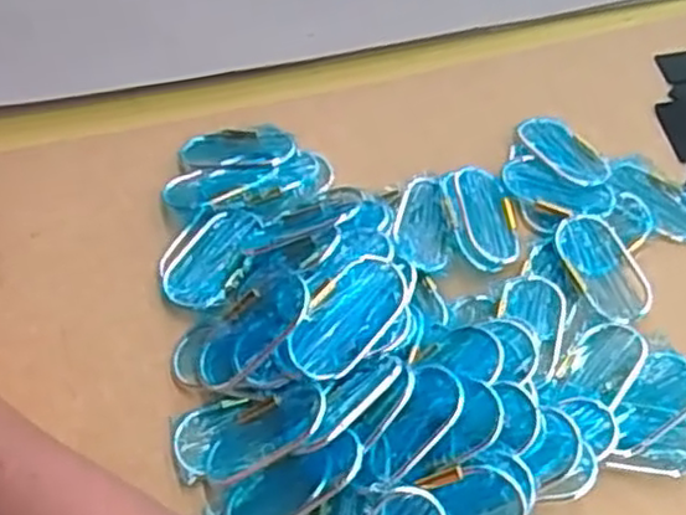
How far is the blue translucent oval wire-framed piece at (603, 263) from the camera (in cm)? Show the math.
Endpoints: (571, 216), (637, 321)
True span ≈ 6.0 cm
Span in the image = √((637 − 571)² + (321 − 216)²) = 124 px
Focal length ≈ 820 px
Distance from the camera = focal length × true span ÷ span in the image = 820 × 6.0 ÷ 124 = 39.7 cm
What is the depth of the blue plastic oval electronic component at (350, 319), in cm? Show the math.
Endpoints: (395, 262), (303, 376)
True span ≈ 6.0 cm
Span in the image = √((395 − 303)² + (376 − 262)²) = 146 px
Distance from the camera = focal length × true span ÷ span in the image = 820 × 6.0 ÷ 146 = 33.7 cm
